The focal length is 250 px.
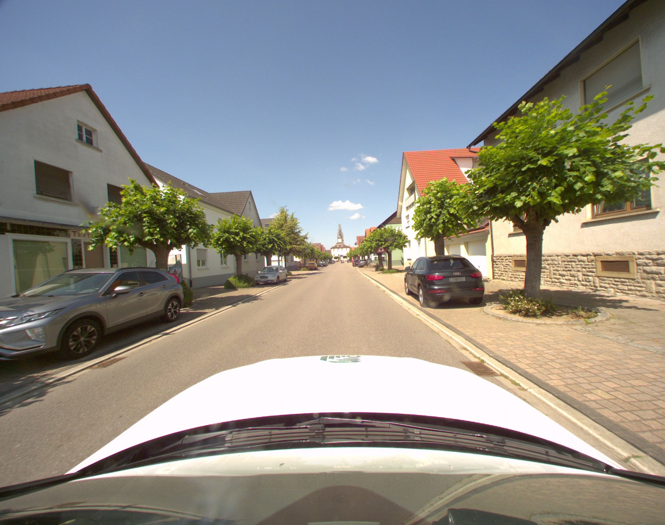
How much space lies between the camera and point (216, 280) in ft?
65.7

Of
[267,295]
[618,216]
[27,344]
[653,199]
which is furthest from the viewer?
[267,295]

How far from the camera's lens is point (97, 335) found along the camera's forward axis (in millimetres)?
4961

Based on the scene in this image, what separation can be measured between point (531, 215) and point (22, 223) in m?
14.4

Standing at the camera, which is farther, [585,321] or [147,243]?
[147,243]

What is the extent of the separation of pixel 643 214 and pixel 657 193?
0.57 m

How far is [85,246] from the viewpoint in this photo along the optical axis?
10.0m

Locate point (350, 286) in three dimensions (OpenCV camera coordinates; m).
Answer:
(0.80, 1.47, 14.73)

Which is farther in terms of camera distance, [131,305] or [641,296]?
[641,296]

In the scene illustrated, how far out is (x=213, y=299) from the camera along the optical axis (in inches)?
466

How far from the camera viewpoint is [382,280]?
57.5 ft

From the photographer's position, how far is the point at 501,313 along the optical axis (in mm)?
6280

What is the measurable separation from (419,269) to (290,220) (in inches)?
947

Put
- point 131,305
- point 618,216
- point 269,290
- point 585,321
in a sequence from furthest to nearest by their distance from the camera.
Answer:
1. point 269,290
2. point 618,216
3. point 131,305
4. point 585,321

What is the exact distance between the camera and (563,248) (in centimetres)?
887

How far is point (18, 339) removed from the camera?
3912 millimetres

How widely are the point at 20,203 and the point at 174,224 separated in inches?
189

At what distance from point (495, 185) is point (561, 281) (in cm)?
606

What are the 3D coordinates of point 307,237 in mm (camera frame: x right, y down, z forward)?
(-3685, -2892, 30888)

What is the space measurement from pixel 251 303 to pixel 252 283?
6.69 meters

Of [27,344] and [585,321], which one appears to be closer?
[27,344]

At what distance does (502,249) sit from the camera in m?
12.3

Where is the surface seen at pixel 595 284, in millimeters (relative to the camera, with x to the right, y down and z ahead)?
(8076, 728, 7769)
